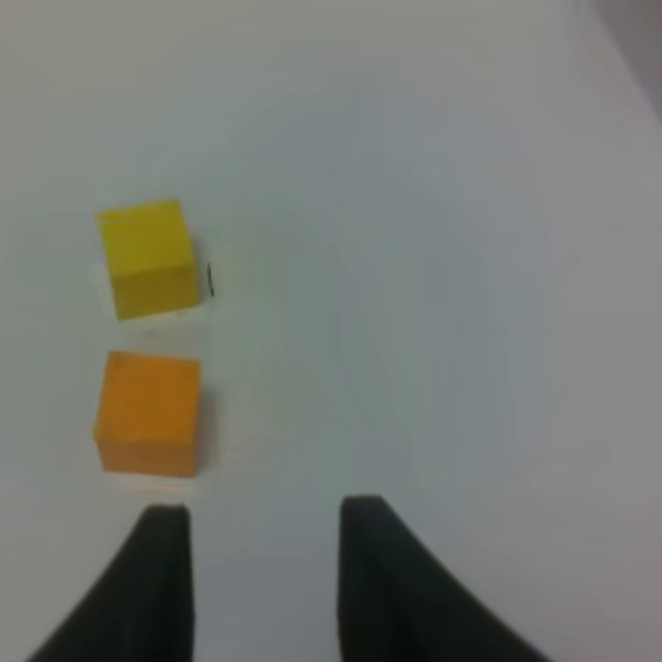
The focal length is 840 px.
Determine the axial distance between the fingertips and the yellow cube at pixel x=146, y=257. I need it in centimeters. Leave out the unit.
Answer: 27.7
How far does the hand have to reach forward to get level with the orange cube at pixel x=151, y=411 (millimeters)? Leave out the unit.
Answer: 212
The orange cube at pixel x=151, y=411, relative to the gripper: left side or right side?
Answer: left
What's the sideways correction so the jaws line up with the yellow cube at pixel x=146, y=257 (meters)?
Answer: 0.032 left
